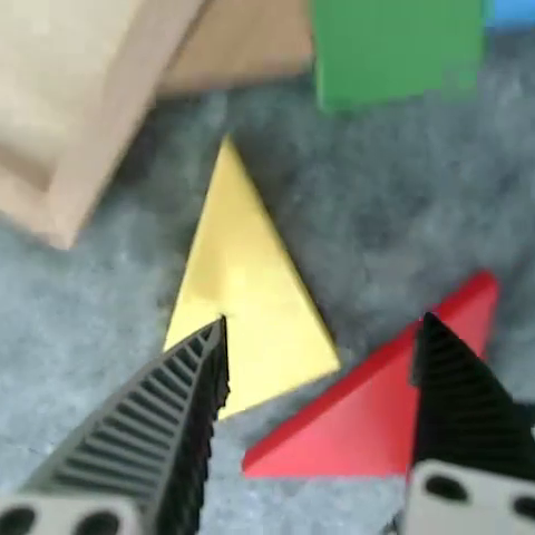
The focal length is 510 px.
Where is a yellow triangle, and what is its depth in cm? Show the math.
Position in the image: (242, 278)
Edges: (175, 308), (286, 252)
Span in the image = sqrt((286 - 175)**2 + (308 - 252)**2) = 124 px
Physical span ~ 3.2 cm
Depth = focal length * physical span / span in the image = 510 * 3.2 / 124 = 13.2 cm
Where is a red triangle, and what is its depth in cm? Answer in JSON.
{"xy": [356, 429], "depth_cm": 14.9}
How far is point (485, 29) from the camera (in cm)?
10.2
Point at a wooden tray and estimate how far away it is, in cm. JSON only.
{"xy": [41, 86], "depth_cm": 10.2}
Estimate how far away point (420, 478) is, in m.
0.074
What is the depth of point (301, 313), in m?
0.130
